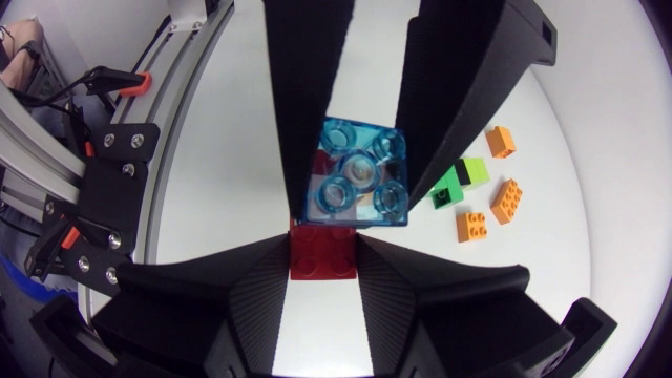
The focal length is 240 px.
Prompt: From this vantage point, how far off is the surface at (378, 24)? Use mm.
Response: In this image, the depth of the surface at (378, 24) is roughly 368 mm.

Prompt: From this vantage point, how far off is the blue brick located at (358, 172)? Use mm.
Response: In this image, the depth of the blue brick located at (358, 172) is roughly 65 mm.

Prompt: From this vantage point, how far off is the red brick located at (324, 250)? Use mm.
Response: In this image, the depth of the red brick located at (324, 250) is roughly 111 mm.

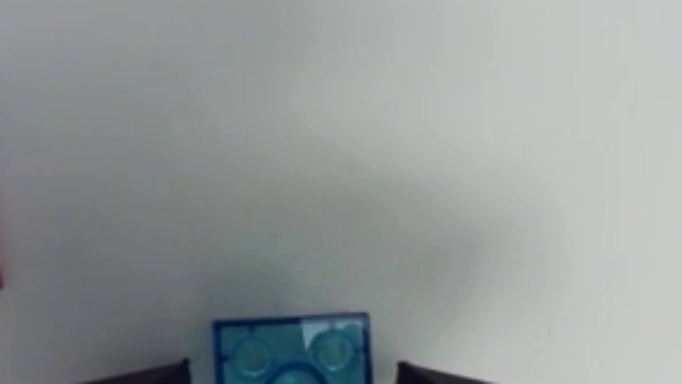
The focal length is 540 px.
Prompt: From this vantage point, how far off is the surface at (552, 82)? Use mm.
Response: In this image, the depth of the surface at (552, 82) is roughly 150 mm.

Prompt: From this vantage point, how far off is the surface at (156, 246)? Use mm.
Response: In this image, the depth of the surface at (156, 246) is roughly 120 mm.

Prompt: From this vantage point, how far off is the surface at (72, 36)? Use mm.
Response: In this image, the depth of the surface at (72, 36) is roughly 128 mm.

